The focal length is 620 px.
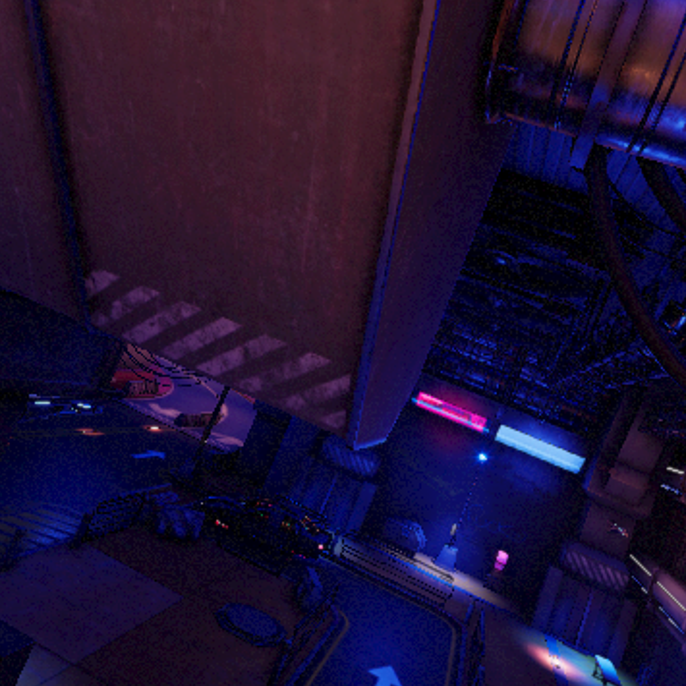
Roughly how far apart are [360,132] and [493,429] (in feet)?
102

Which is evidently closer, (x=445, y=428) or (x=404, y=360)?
(x=404, y=360)

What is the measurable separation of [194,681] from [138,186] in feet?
45.5

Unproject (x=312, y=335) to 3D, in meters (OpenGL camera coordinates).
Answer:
(-0.23, 0.08, -4.98)

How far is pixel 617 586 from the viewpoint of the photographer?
28.8 meters

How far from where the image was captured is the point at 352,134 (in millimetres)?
3767

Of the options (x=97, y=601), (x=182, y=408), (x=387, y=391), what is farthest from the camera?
(x=182, y=408)

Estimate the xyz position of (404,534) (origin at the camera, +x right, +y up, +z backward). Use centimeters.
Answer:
(330, -953, -3262)

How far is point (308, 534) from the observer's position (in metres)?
25.3

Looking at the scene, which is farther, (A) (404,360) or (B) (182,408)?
(B) (182,408)

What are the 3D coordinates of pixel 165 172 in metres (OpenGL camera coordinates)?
(-1.32, 1.30, -4.65)

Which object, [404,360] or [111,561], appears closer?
[404,360]

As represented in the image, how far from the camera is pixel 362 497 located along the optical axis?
31.3m

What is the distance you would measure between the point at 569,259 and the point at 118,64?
961 centimetres

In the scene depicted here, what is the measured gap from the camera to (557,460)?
32672 mm

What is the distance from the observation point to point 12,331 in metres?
7.68

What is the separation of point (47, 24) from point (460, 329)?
2879 centimetres

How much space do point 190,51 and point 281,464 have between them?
29.6 m

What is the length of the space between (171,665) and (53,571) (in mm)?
4475

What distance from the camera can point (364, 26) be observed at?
3.33m

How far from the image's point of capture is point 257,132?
4.07 m

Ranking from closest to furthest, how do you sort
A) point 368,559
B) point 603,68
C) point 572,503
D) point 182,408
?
point 603,68 < point 368,559 < point 572,503 < point 182,408

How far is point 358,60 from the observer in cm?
347
